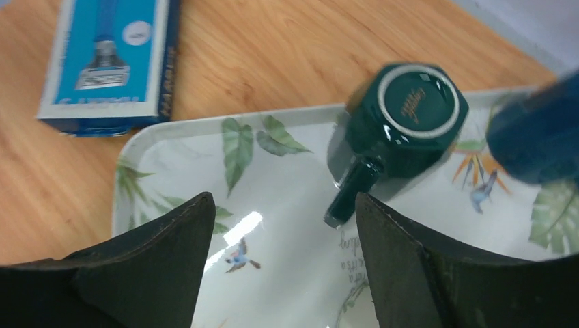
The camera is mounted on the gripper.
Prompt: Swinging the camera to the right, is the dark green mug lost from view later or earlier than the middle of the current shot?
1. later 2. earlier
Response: 1.

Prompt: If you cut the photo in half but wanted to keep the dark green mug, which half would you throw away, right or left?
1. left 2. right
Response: 1.

